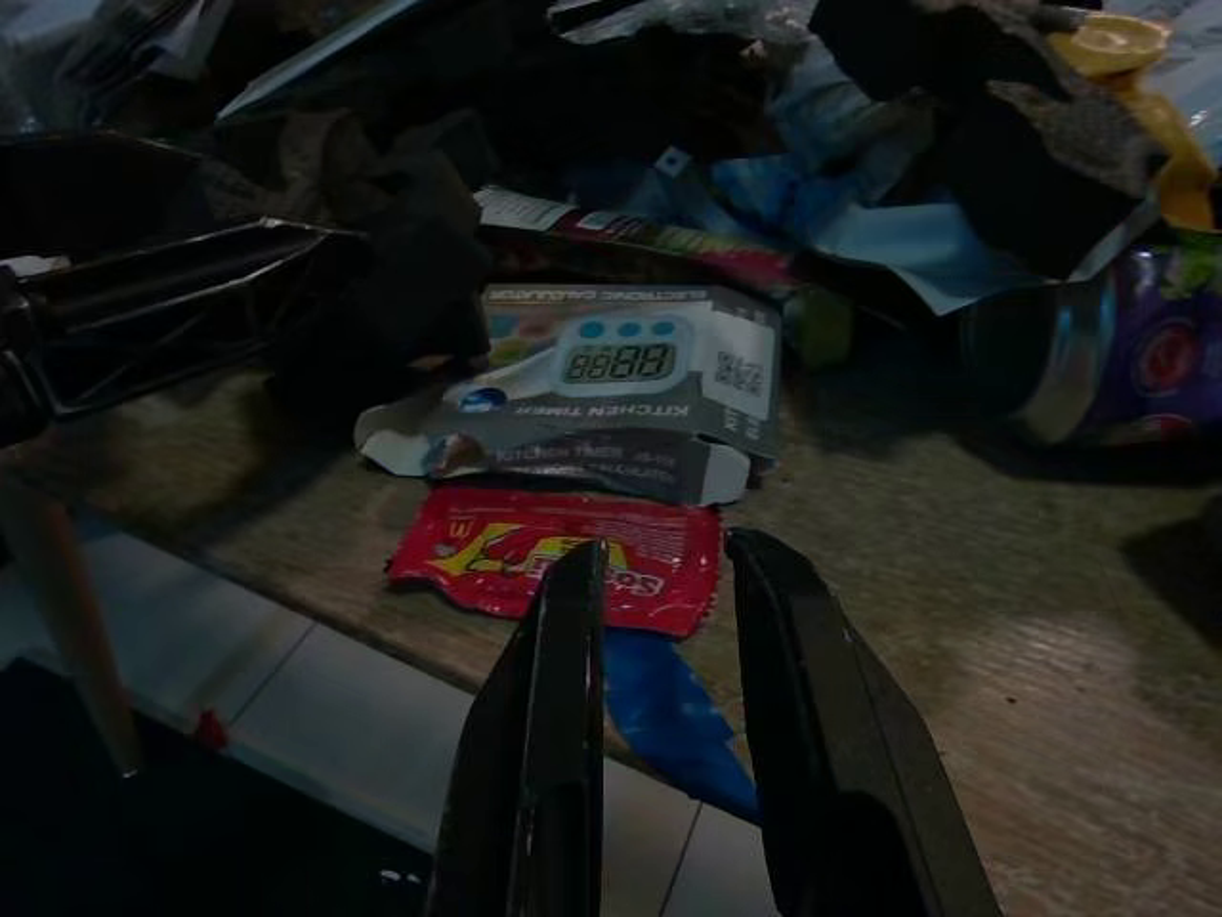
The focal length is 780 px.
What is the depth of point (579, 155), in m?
0.29
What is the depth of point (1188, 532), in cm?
18.5
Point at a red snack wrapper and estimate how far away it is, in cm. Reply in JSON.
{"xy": [485, 545], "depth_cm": 19.5}
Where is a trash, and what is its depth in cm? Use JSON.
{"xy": [634, 390], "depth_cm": 21.6}
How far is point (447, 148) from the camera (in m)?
0.25
